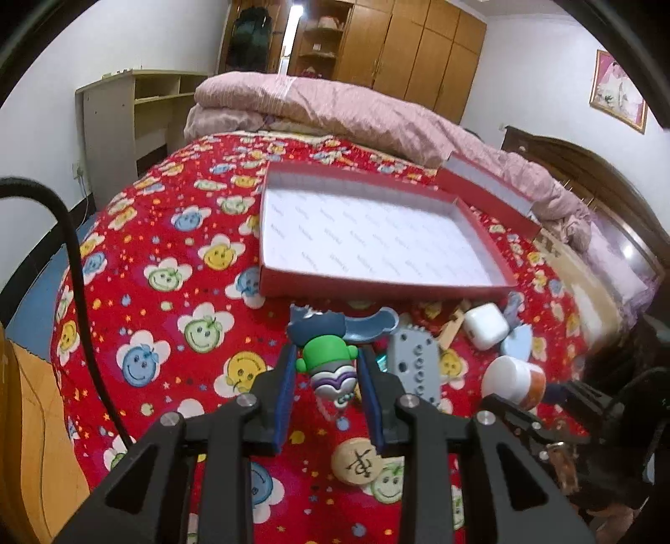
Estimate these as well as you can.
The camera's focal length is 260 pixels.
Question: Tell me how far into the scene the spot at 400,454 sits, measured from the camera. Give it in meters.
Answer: around 0.067 m

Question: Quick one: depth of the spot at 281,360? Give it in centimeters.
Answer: around 10.5 cm

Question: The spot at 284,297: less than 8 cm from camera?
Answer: no

